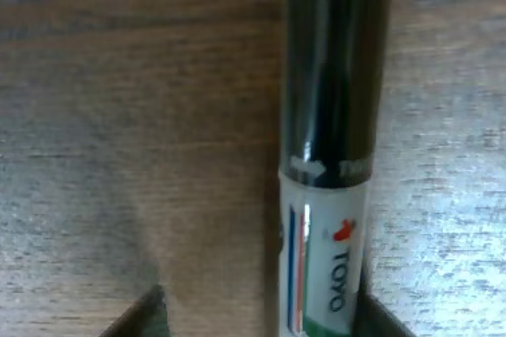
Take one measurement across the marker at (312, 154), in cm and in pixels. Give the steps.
True size ≈ 1.5 cm
Opposite edges: (281, 153), (370, 156)
Size in pixels = √((370 - 281)² + (156 - 153)²) = 89 px
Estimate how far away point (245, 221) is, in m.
0.091
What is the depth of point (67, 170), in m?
0.090
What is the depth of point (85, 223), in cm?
9.5
